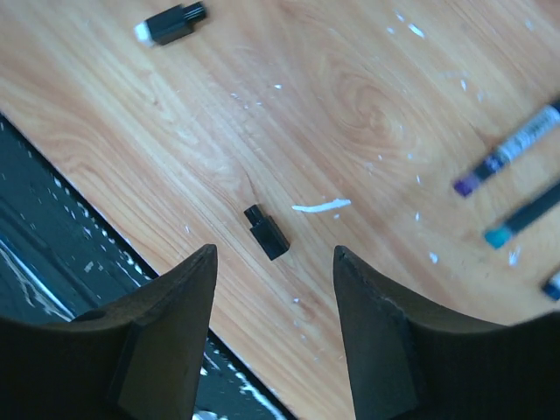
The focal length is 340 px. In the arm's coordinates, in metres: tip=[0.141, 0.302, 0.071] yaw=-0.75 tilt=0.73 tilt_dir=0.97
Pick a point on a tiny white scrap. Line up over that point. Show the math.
Tiny white scrap: at (413, 26)
Spot straight below the gripper: (277, 228)
Error right in the image ≈ 0.070 m
Error up in the image ≈ 0.111 m
Image right, in the arm's axes = (cos(yaw), sin(yaw)) = (cos(-0.75), sin(-0.75)) = (0.732, -0.682)
Image up, in the arm's axes = (-sin(yaw), cos(yaw)) = (0.682, 0.732)
Move = error right × image right + error up × image up = 0.070 × (0.732, -0.682) + 0.111 × (0.682, 0.732) = (0.127, 0.034) m
New position = tip + move = (0.141, 0.302) + (0.127, 0.034) = (0.268, 0.336) m
Distance to move = √(0.127² + 0.034²) = 0.131 m
Already lined up (within 0.02 m)? 0.131 ≥ 0.02, so no
